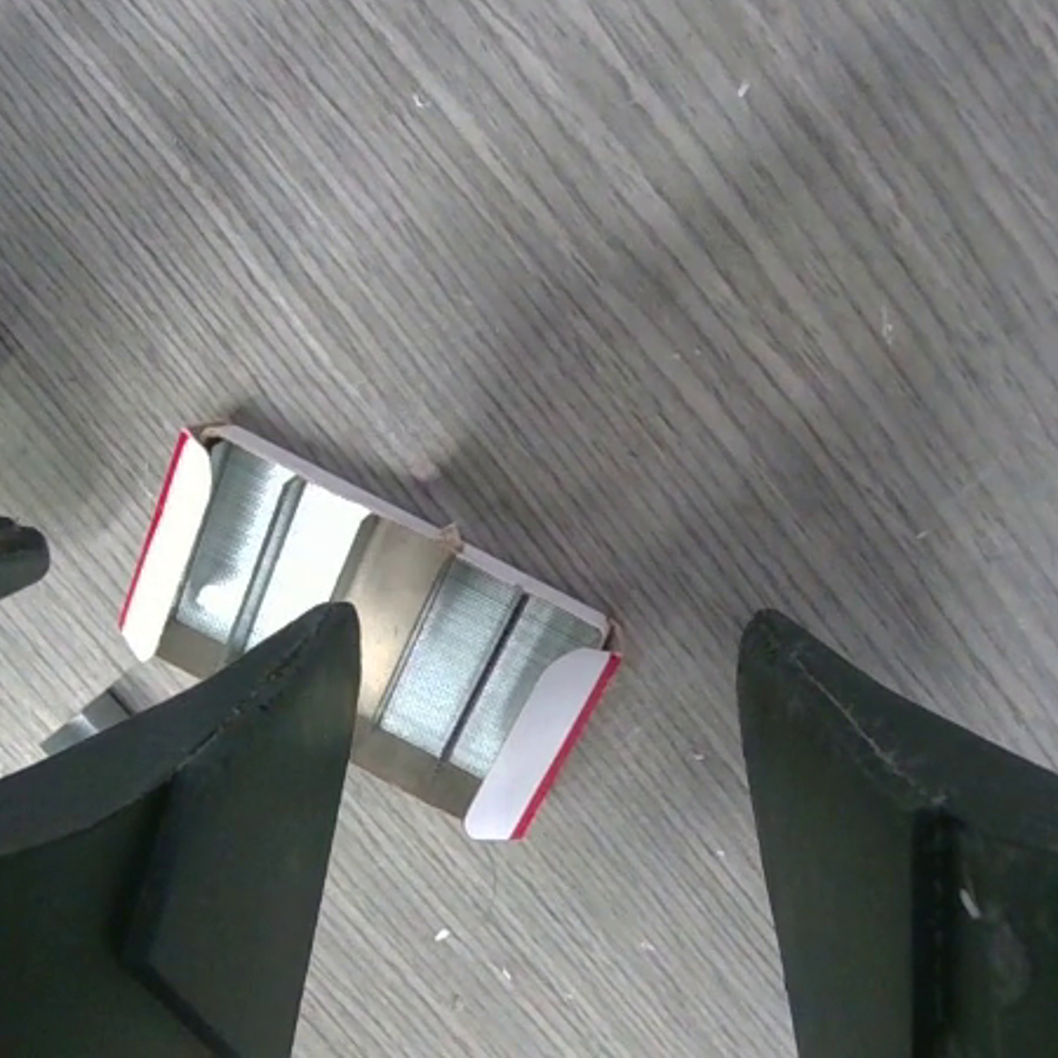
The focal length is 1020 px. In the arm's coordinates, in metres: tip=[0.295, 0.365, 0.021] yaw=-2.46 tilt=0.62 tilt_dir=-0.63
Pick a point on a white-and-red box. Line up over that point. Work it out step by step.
White-and-red box: at (487, 659)
Where the gripper would land: (546, 617)
Offset right in the picture ~ -0.009 m
Offset up in the picture ~ -0.007 m
Picture right, in the arm's axes = (cos(yaw), sin(yaw)) = (cos(-2.46), sin(-2.46)) = (-0.777, -0.630)
Picture up, in the arm's axes = (-sin(yaw), cos(yaw)) = (0.630, -0.777)
Move = offset right * picture right + offset up * picture up = -0.009 * (-0.777, -0.630) + (-0.007) * (0.630, -0.777) = (0.003, 0.011) m
Target = tip + move = (0.295, 0.365) + (0.003, 0.011) = (0.298, 0.376) m
Length of the move = sqrt(0.003**2 + 0.011**2) = 0.011 m
Already lined up (within 0.02 m)? 0.011 < 0.02, so yes
